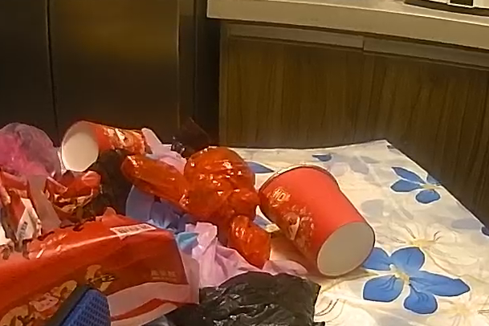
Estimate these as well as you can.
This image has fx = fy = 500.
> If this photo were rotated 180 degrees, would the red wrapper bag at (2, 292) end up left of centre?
No
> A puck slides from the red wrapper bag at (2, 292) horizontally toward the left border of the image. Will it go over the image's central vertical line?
No
